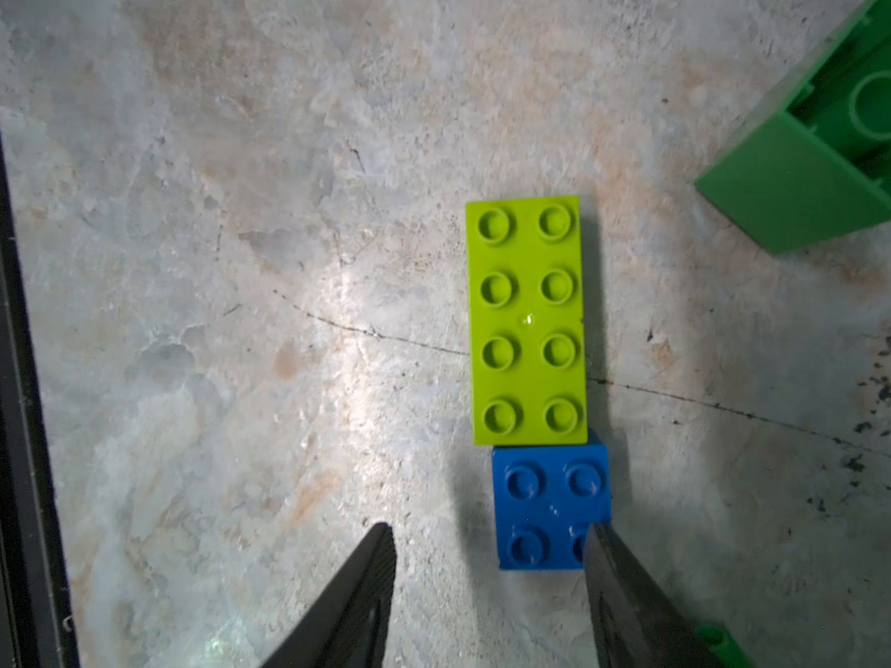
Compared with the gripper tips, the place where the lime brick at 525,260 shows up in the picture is higher.
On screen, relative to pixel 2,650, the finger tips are higher.
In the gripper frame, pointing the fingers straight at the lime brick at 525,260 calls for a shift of 0.011 meters to the right and 0.057 meters up.
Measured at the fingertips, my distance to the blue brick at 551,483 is 0.024 meters.
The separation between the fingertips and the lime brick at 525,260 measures 0.071 meters.
